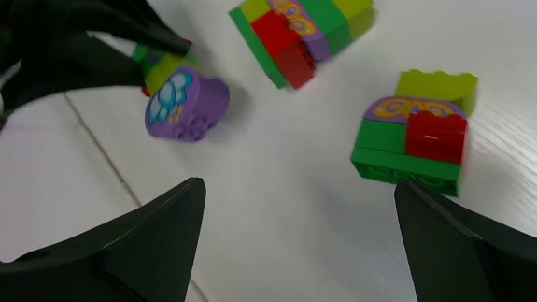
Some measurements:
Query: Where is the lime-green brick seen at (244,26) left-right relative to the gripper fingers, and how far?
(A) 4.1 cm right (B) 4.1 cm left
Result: B
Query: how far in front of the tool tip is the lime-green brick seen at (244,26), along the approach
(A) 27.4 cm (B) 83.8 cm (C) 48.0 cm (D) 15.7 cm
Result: D
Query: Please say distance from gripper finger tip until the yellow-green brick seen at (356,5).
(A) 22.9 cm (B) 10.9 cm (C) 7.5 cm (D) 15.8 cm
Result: D
